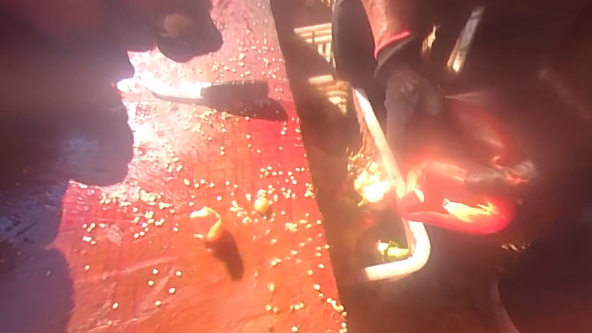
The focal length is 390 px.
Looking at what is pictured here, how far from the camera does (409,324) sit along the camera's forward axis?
0.681 meters

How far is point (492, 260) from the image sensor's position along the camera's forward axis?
2.425 ft

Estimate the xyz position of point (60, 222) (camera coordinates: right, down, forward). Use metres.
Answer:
(-0.261, 0.062, 0.429)

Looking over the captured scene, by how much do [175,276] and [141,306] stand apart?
40 millimetres

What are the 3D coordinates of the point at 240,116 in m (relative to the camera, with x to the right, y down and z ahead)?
(-0.076, -0.068, 0.529)

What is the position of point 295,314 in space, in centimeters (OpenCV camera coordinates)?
(0.0, 14.0, 36.6)

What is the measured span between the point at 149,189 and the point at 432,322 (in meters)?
0.538

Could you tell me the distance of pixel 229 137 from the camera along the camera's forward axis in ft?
1.655

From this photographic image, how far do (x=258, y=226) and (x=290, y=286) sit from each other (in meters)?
0.077

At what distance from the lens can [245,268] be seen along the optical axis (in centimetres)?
39.4

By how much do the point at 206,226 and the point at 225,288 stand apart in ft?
0.238

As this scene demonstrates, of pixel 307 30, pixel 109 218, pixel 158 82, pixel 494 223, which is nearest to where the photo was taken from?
pixel 494 223

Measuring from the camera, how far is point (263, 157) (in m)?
0.483

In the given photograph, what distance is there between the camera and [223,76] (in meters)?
0.580

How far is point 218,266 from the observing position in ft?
1.299

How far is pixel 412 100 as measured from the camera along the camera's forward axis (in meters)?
0.382

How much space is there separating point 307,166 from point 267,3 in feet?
1.249

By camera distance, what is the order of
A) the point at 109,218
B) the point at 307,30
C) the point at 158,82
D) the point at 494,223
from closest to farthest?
the point at 494,223 < the point at 109,218 < the point at 158,82 < the point at 307,30

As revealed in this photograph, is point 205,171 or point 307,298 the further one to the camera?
point 205,171

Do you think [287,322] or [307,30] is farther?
[307,30]

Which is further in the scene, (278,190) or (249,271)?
(278,190)

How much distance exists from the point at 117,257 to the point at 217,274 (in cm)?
10.8

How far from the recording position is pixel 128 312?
14.49 inches
